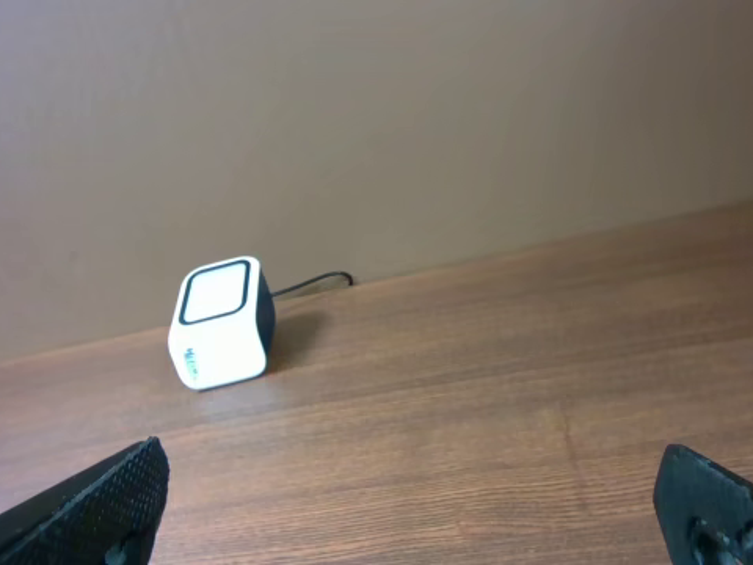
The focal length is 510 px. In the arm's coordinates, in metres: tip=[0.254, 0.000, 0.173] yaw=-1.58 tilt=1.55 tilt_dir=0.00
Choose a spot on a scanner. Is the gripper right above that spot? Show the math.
Scanner: at (223, 324)
Spot straight below the gripper: below the picture
Error right in the picture: about -0.217 m
Error up in the picture: about 0.348 m
Picture right, in the arm's axes = (cos(yaw), sin(yaw)) = (cos(-1.58), sin(-1.58)) = (-0.009, -1.000)
Picture up, in the arm's axes = (-sin(yaw), cos(yaw)) = (1.000, -0.009)
Move = error right * picture right + error up * picture up = -0.217 * (-0.009, -1.000) + 0.348 * (1.000, -0.009) = (0.350, 0.214) m
New position = tip + move = (0.254, 0.000) + (0.350, 0.214) = (0.604, 0.214) m
Distance to move = sqrt(0.350^2 + 0.214^2) = 0.410 m
Lined up (within 0.02 m)? 0.410 >= 0.02, so no
